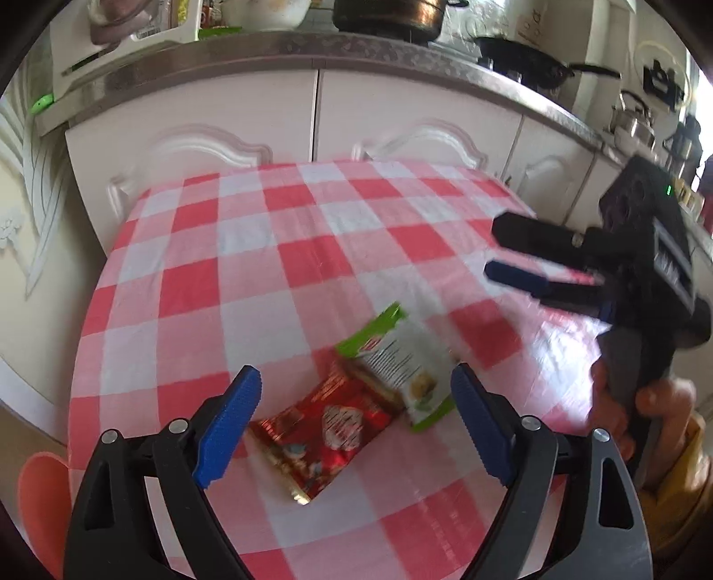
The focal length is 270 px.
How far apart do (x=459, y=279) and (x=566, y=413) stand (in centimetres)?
15.5

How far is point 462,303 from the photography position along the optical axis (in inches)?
8.66

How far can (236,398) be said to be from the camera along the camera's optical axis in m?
0.088

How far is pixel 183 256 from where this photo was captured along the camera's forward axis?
0.709 ft

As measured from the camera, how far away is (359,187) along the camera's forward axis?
329 mm

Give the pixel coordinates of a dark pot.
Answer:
(388, 15)

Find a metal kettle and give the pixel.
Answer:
(633,120)

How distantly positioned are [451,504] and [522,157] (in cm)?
63.8

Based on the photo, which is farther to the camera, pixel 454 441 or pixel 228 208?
pixel 228 208

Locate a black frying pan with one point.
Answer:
(526, 60)

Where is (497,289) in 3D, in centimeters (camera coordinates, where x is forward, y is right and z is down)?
(23.8, 13.2, -0.5)

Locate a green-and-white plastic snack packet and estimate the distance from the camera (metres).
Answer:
(400,362), 0.159 metres

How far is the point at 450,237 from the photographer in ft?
0.925

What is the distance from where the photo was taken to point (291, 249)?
237 mm

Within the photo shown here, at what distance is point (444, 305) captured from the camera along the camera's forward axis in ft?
0.710

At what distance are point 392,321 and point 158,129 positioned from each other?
387 mm

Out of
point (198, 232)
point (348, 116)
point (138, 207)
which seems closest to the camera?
point (198, 232)

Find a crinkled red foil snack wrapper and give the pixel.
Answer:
(320,428)

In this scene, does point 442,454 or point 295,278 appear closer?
point 442,454

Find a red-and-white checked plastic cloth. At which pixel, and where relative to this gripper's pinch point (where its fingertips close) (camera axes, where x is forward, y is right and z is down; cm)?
(285, 267), offset (9.1, -6.0, -5.8)

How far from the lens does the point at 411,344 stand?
167mm

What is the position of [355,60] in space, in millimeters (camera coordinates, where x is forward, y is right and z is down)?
(262, -4, -307)

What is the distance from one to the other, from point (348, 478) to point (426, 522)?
53mm
